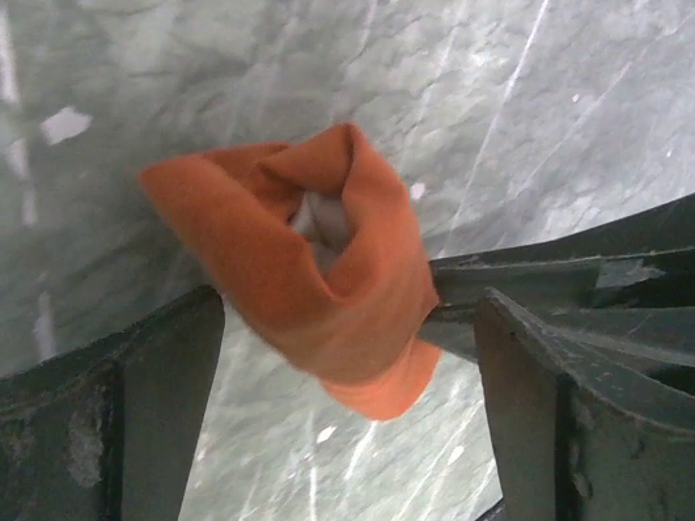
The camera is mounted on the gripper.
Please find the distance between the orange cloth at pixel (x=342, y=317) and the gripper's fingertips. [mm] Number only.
29
